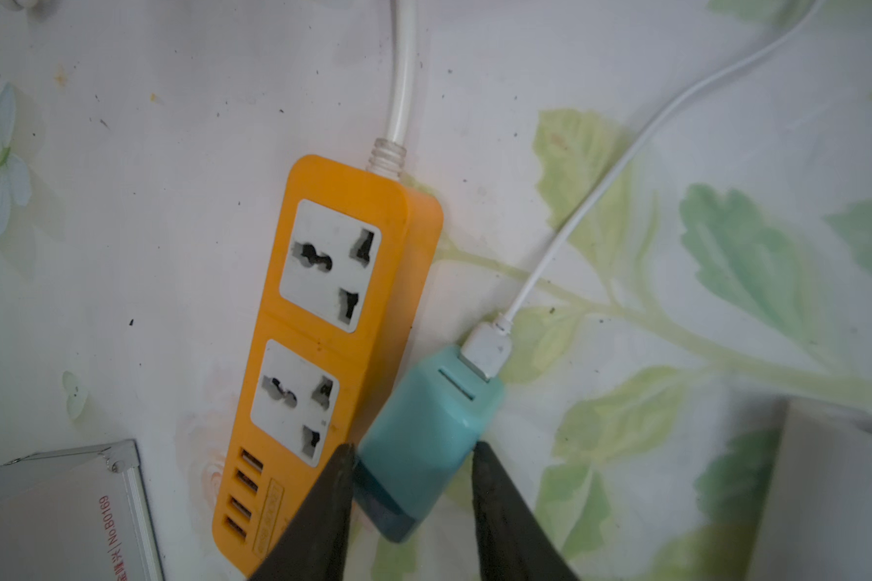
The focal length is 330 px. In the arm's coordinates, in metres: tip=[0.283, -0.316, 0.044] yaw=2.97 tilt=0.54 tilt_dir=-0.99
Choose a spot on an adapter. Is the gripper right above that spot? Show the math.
Adapter: pixel (428, 430)
Spot straight below the gripper: (416, 464)
Gap right in the picture ≈ 0.004 m
Gap up in the picture ≈ 0.011 m
Picture right, in the arm's axes = (cos(yaw), sin(yaw)) = (cos(2.97), sin(2.97)) = (-0.985, 0.171)
Picture up, in the arm's axes = (-sin(yaw), cos(yaw)) = (-0.171, -0.985)
Move = gap right × picture right + gap up × picture up = 0.004 × (-0.985, 0.171) + 0.011 × (-0.171, -0.985) = (-0.006, -0.010) m
Goal = tip + move = (0.283, -0.316) + (-0.006, -0.010) = (0.277, -0.326) m
Distance to move = √((-0.006)² + (-0.010)²) = 0.012 m
Lined up (within 0.02 m)? 0.012 < 0.02, so yes
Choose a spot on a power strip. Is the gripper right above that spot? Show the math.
Power strip: pixel (342, 318)
Spot straight below the gripper: (416, 464)
Gap right in the picture ≈ -0.031 m
Gap up in the picture ≈ 0.036 m
Picture right, in the arm's axes = (cos(yaw), sin(yaw)) = (cos(2.97), sin(2.97)) = (-0.985, 0.171)
Picture up, in the arm's axes = (-sin(yaw), cos(yaw)) = (-0.171, -0.985)
Move = gap right × picture right + gap up × picture up = -0.031 × (-0.985, 0.171) + 0.036 × (-0.171, -0.985) = (0.024, -0.041) m
Goal = tip + move = (0.283, -0.316) + (0.024, -0.041) = (0.307, -0.357) m
Distance to move = √(0.024² + (-0.041)²) = 0.048 m
Lined up (within 0.02 m)? 0.048 ≥ 0.02, so no
